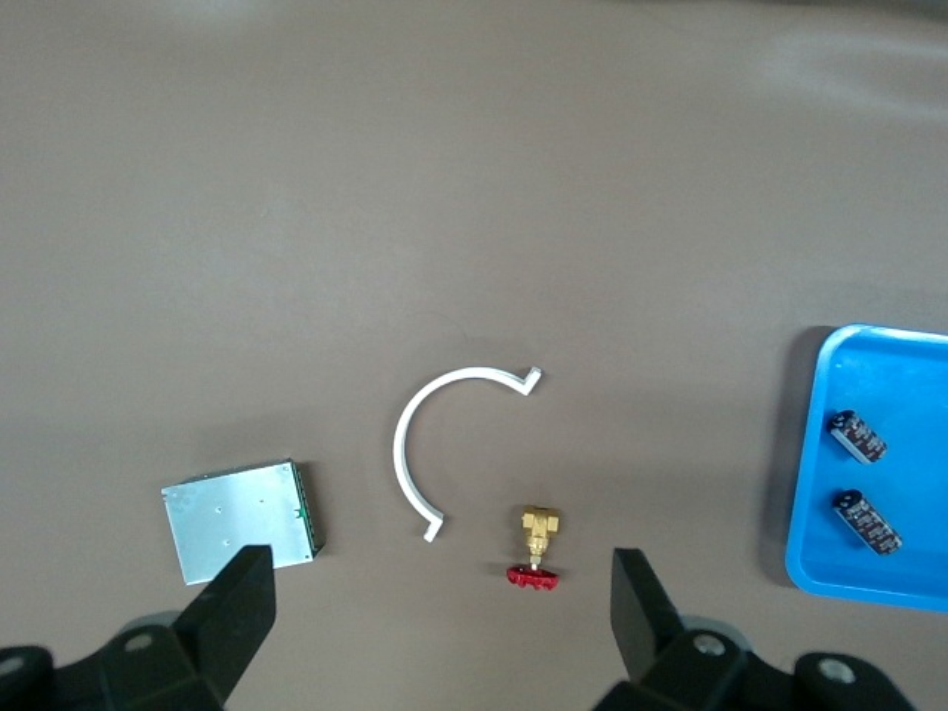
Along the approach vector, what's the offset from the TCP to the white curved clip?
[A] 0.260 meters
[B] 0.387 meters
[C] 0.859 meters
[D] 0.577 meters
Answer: B
